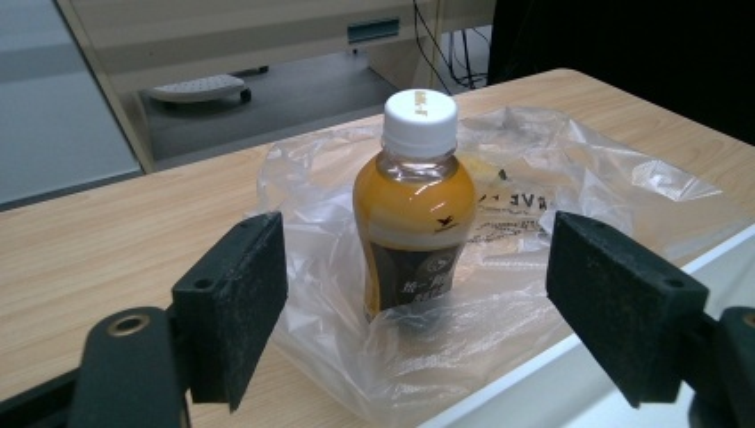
Could a parallel gripper set to 0.067 metres close around the white cap located at column 421, row 109?
(a) Yes
(b) No
Answer:
a
What's the camera depth reading for the white cap located at column 421, row 109?
(a) 0.152 metres
(b) 0.083 metres
(c) 0.276 metres
Answer:
a
Q: distance between the white cap located at column 421, row 109 and the bottle located at column 415, row 204?
(a) 0.017 metres
(b) 0.038 metres
(c) 0.083 metres
(d) 0.183 metres
Answer:
b
